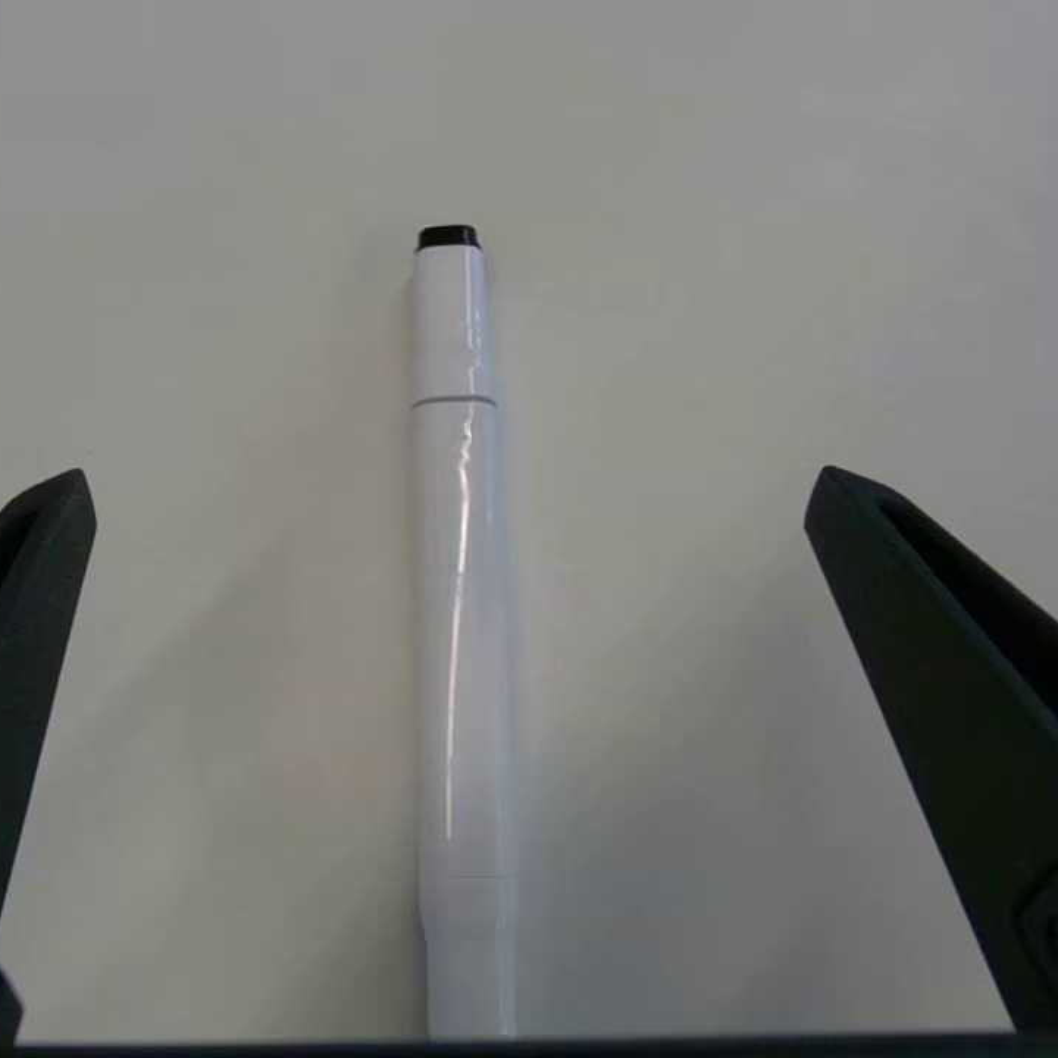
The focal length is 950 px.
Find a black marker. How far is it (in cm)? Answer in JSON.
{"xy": [460, 616], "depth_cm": 16.5}
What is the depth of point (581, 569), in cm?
17.3
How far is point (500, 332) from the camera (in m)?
0.187
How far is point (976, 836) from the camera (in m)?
0.087
